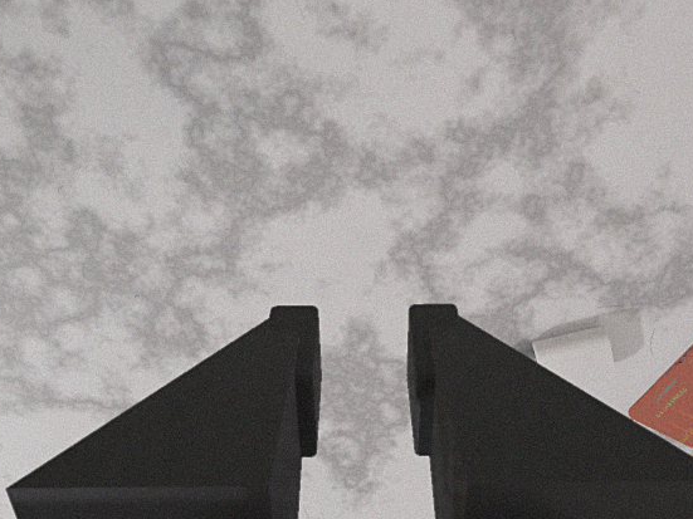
Looking at the image, how far left or right of the fingertips is the USB stick? Give it in mm. Use a full sentence.
Answer: Taken left-right from the claw, the USB stick is located 65 mm to the right.
Is the USB stick higher or lower than the gripper's aim point in the wrist camera, and by what distance? Give it in mm. Use a full sentence.
Answer: In the gripper frame, the vertical correction needed to align with the USB stick is 61 mm down.
wrist camera vertical offset from the tool axis to pixel (167, 53)
Give it in mm. Use a full sentence.
Answer: The TCP, moving up or down in the tool frame to center on pixel (167, 53), needs to go 25 mm up.
Forward distance along the gripper's axis, fingertips to the USB stick? Give it in mm. Use a full sentence.
Answer: The axial distance from the jaws to the USB stick is 81 mm.
How far forward of the tool tip is pixel (590, 167), along the tool axis? Give it in mm. Use a full sentence.
Answer: Pixel (590, 167) lies ahead of the gripper tips, along the gripper axis, by 88 mm.
Would moving the gripper 40 mm in its pointing direction leave it still before pixel (167, 53)? Return a boolean.
Answer: true
In which lateral direction, left or right, does pixel (590, 167) sit relative to the gripper? Use a full sentence.
Answer: Measured against the claw, pixel (590, 167) lies right.
